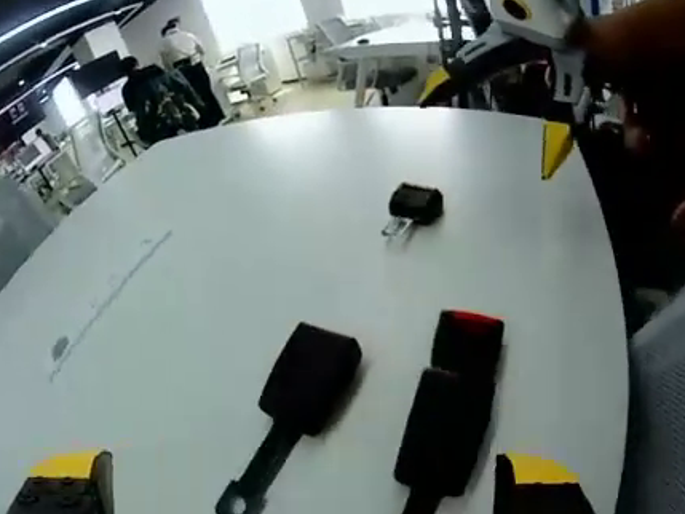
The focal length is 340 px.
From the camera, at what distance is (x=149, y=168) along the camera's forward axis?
2.477ft

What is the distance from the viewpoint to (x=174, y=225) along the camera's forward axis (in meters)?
0.47

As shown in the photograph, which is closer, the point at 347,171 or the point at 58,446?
the point at 58,446

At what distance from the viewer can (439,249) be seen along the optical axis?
322 mm

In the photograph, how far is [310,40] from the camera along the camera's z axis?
3477 millimetres

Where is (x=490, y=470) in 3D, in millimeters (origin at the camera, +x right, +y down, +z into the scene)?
(100, 131, 170)

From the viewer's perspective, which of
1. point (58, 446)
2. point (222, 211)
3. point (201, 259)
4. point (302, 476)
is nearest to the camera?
point (302, 476)

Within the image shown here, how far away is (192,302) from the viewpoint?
1.105 feet

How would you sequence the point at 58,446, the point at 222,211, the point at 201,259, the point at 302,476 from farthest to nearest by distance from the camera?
the point at 222,211, the point at 201,259, the point at 58,446, the point at 302,476

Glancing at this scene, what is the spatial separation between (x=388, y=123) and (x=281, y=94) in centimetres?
373.8

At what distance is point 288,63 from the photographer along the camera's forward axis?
374.6 centimetres

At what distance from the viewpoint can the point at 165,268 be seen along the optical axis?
0.40 meters

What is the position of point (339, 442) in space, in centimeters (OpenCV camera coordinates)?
(0.1, 12.6, 20.5)

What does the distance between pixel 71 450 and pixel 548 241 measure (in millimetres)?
532

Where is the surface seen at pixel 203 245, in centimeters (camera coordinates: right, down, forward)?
(-18.0, -1.8, 41.4)

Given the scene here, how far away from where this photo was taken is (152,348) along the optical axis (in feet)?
0.98

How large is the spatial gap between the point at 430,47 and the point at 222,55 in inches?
137.15

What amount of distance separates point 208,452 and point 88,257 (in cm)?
47.9

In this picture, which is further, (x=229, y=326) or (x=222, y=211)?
(x=222, y=211)

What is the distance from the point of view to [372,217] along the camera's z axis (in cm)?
37.9

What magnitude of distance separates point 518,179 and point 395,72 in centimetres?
200.3

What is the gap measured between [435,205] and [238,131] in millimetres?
580
